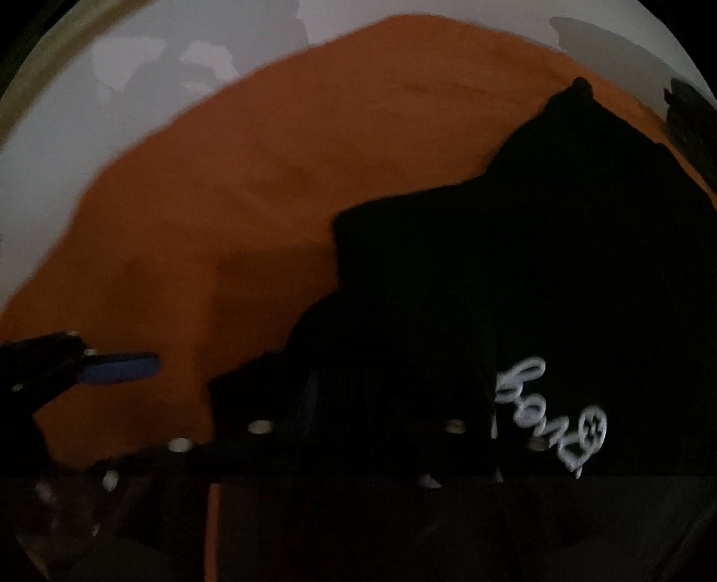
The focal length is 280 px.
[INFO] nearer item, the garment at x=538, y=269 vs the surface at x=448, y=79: The garment at x=538, y=269
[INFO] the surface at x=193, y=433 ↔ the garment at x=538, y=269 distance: 8.0 in
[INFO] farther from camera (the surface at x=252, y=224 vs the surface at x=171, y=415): The surface at x=252, y=224
